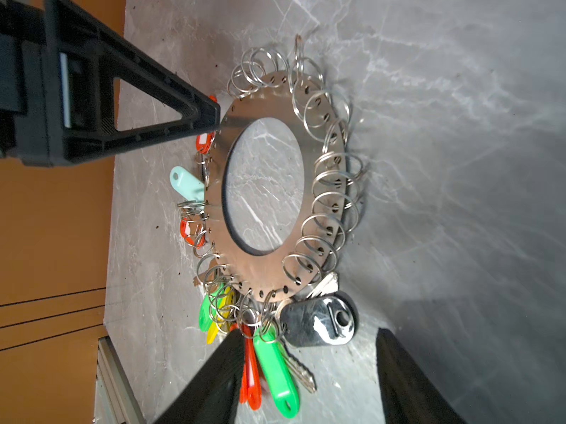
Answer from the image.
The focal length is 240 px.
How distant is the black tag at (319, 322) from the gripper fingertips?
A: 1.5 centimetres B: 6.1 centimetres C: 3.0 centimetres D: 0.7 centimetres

C

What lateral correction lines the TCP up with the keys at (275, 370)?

1.8 centimetres left

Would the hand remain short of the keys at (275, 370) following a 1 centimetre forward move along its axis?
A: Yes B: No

A

